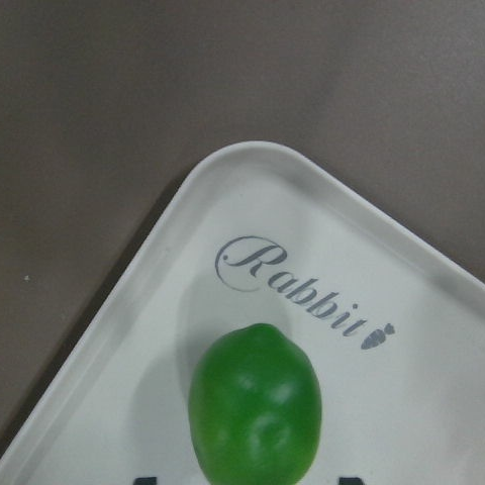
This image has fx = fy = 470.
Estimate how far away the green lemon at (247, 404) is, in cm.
17.8
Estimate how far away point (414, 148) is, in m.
0.21
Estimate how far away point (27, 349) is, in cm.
20.8
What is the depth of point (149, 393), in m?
0.21
